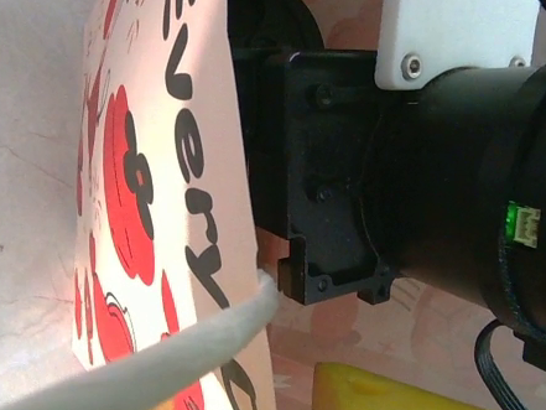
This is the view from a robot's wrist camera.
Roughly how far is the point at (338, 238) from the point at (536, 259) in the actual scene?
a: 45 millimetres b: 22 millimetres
a
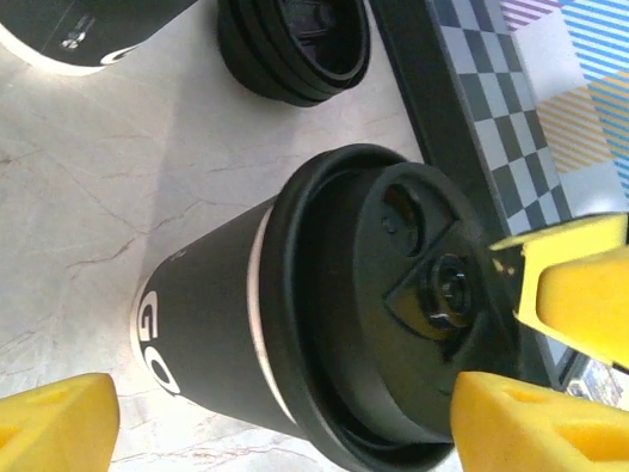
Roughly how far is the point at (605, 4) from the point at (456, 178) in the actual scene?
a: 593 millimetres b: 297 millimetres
b
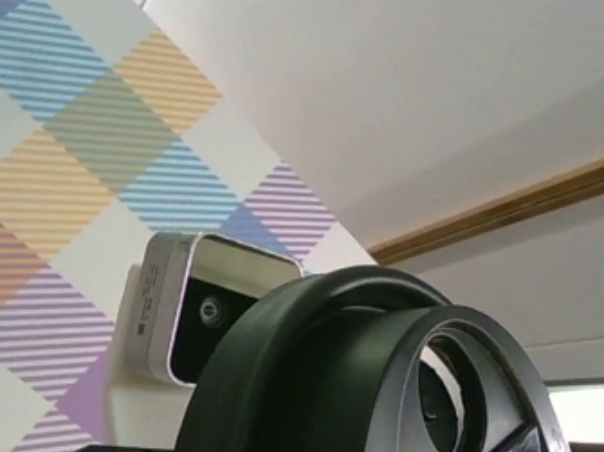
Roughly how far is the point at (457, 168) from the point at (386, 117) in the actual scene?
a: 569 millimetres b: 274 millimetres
b
